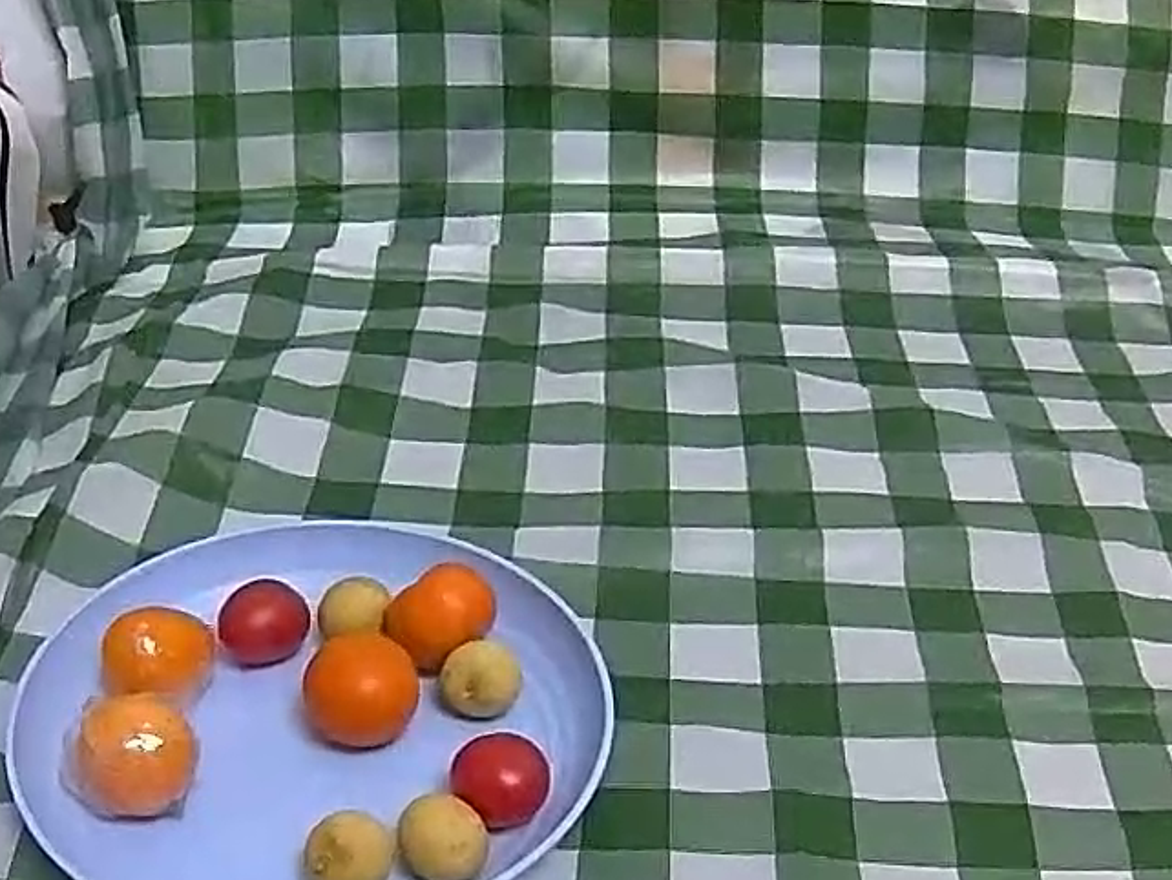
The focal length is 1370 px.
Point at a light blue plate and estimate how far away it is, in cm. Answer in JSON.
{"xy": [218, 873], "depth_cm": 41.0}
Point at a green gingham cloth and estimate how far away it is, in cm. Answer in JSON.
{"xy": [1140, 198], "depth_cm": 71.6}
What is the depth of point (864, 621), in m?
0.497
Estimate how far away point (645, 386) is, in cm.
62.1
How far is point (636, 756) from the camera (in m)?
0.446
